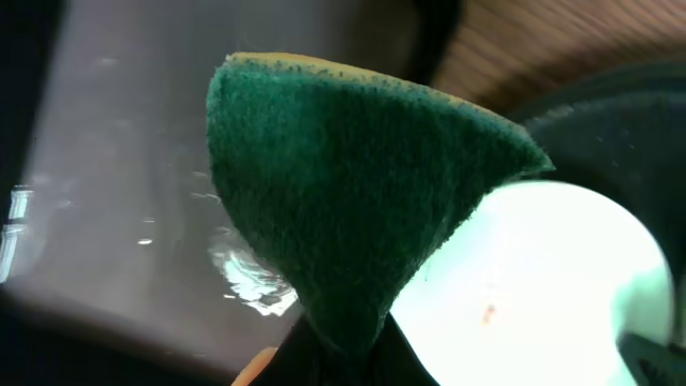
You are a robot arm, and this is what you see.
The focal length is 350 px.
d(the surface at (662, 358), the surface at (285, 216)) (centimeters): 24.6
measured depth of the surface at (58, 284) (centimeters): 20.4
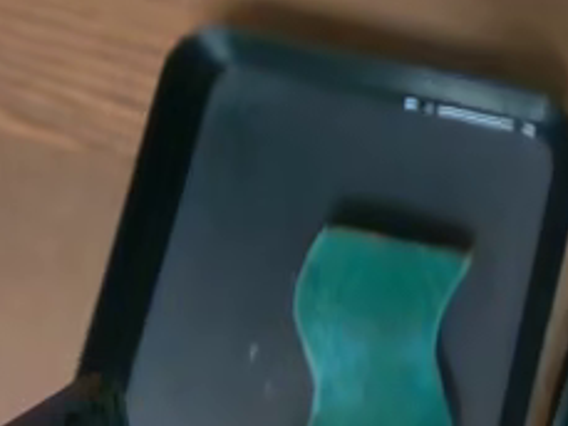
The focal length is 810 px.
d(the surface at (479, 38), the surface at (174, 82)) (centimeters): 14.6
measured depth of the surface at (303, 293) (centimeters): 35.7
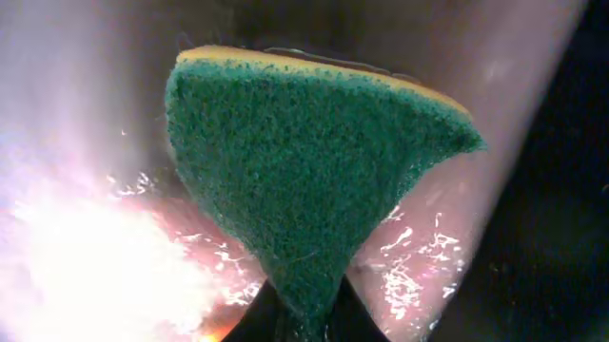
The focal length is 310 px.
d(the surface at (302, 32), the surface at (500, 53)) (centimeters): 5.2
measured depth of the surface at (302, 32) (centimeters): 7.3
